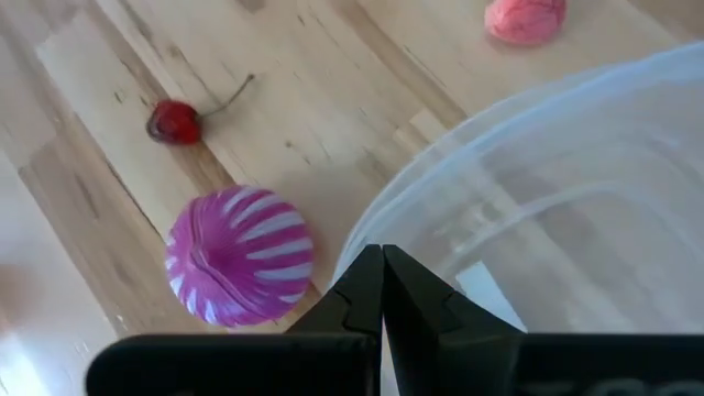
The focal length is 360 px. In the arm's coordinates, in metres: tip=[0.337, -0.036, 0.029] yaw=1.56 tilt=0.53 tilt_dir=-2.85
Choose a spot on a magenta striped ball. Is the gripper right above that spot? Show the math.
Magenta striped ball: pixel (239, 256)
Spot straight below the gripper: (397, 261)
Offset right in the picture ≈ -0.050 m
Offset up in the picture ≈ 0.002 m
Picture right, in the arm's axes = (cos(yaw), sin(yaw)) = (cos(1.56), sin(1.56)) = (0.011, 1.000)
Picture up, in the arm's axes = (-sin(yaw), cos(yaw)) = (-1.000, 0.011)
Move = offset right * picture right + offset up * picture up = -0.050 * (0.011, 1.000) + 0.002 * (-1.000, 0.011) = (-0.003, -0.050) m
Target = tip + move = (0.337, -0.036) + (-0.003, -0.050) = (0.334, -0.086) m
Length of the move = sqrt((-0.003)^2 + (-0.050)^2) = 0.050 m
Lined up (within 0.02 m)? 0.050 >= 0.02, so no
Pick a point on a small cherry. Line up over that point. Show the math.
Small cherry: pixel (174, 122)
Spot straight below the gripper: (397, 261)
Offset right in the picture ≈ -0.096 m
Offset up in the picture ≈ 0.061 m
Picture right, in the arm's axes = (cos(yaw), sin(yaw)) = (cos(1.56), sin(1.56)) = (0.011, 1.000)
Picture up, in the arm's axes = (-sin(yaw), cos(yaw)) = (-1.000, 0.011)
Move = offset right * picture right + offset up * picture up = -0.096 * (0.011, 1.000) + 0.061 * (-1.000, 0.011) = (-0.062, -0.095) m
Target = tip + move = (0.337, -0.036) + (-0.062, -0.095) = (0.275, -0.131) m
Length of the move = sqrt((-0.062)^2 + (-0.095)^2) = 0.113 m
Lined up before the move (within 0.02 m)? 0.113 >= 0.02, so no
